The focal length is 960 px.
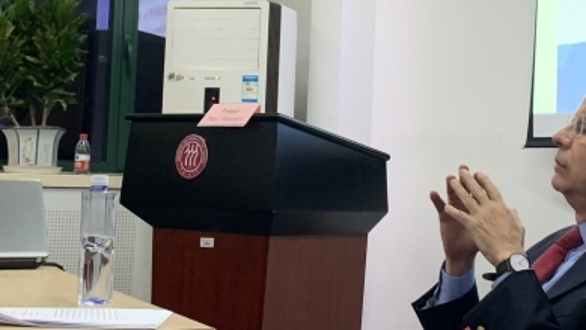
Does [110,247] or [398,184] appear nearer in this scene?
[110,247]

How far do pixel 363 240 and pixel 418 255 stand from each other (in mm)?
967

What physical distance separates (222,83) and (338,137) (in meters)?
1.26

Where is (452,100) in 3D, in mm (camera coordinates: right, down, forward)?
(669, -271, 4014)

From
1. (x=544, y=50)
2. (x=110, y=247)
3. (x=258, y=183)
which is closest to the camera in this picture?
(x=110, y=247)

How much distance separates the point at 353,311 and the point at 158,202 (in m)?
0.74

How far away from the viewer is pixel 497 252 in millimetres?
1578

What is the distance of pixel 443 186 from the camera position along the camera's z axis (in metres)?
3.99

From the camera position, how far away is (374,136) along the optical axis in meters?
4.29

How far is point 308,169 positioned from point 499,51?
1449mm

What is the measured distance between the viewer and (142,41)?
458 centimetres

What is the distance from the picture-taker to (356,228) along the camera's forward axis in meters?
3.05

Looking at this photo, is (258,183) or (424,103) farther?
(424,103)

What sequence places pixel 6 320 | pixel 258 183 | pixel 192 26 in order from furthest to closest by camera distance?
1. pixel 192 26
2. pixel 258 183
3. pixel 6 320

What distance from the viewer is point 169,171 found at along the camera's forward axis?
2.84m

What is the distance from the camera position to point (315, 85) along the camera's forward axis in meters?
4.28

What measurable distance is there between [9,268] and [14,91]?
1.83 meters

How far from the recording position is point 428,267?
4053 mm

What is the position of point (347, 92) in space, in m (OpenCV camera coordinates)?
(0.24, -0.32, 4.23)

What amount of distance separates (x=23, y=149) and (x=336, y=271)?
1.76 metres

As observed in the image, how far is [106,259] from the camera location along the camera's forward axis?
1.70m

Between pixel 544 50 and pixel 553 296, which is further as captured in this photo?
pixel 544 50

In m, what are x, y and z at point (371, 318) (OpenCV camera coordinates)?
(0.35, 0.68, 4.23)
